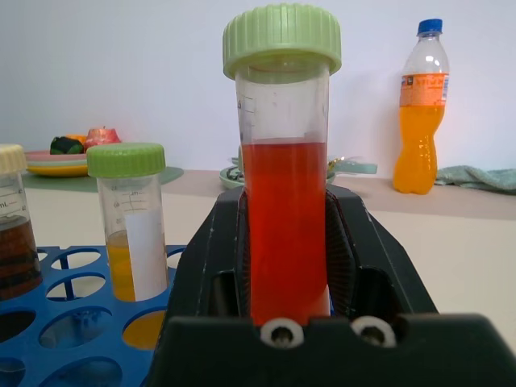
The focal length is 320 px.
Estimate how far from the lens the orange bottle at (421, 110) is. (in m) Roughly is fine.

Around 0.46m.

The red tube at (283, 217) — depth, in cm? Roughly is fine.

Close to 8cm.

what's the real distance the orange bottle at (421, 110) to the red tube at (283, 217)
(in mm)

They're about 462mm apart.

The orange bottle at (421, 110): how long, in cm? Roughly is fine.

Estimated 25cm.

